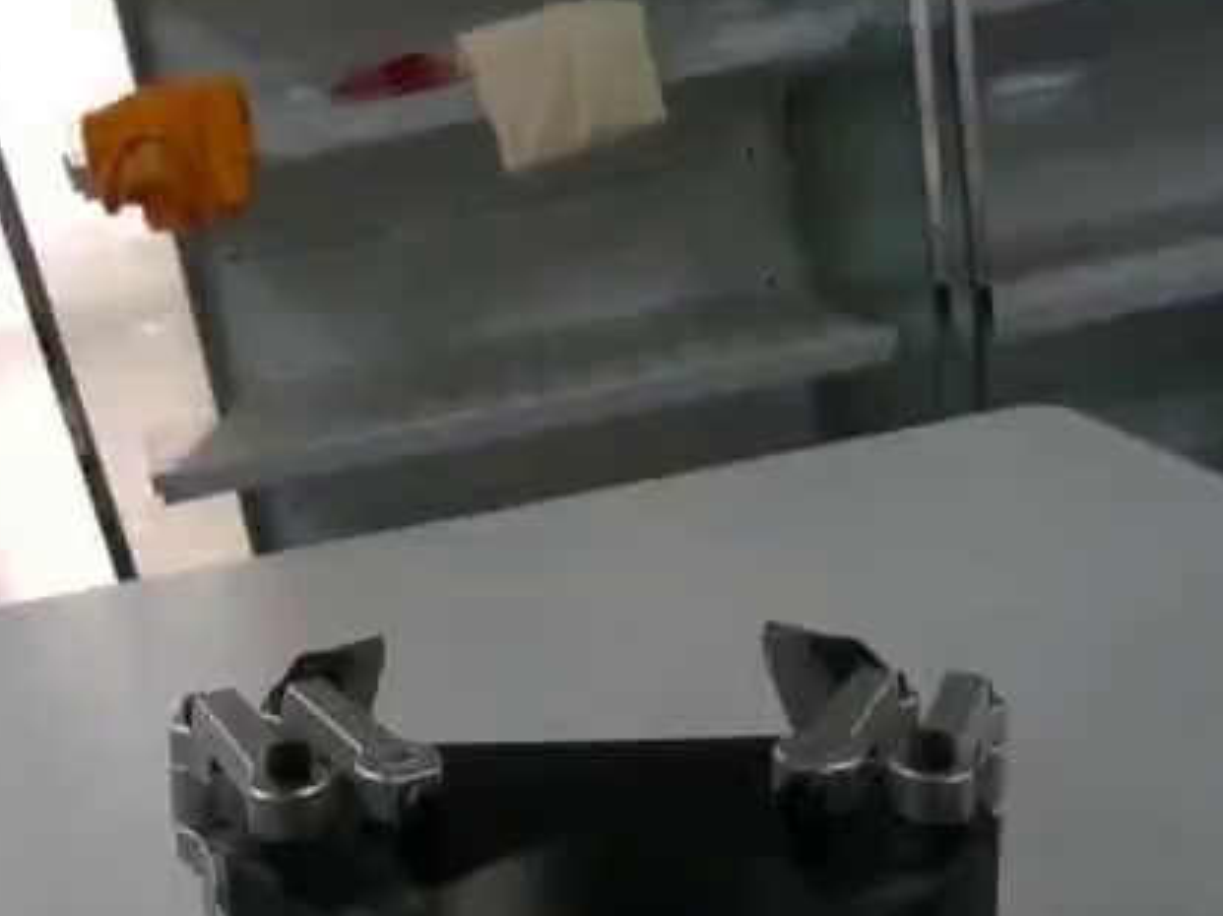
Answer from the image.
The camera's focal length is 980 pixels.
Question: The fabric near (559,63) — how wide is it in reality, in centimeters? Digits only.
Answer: 19.3

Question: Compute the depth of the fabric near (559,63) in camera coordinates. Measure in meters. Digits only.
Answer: 1.065

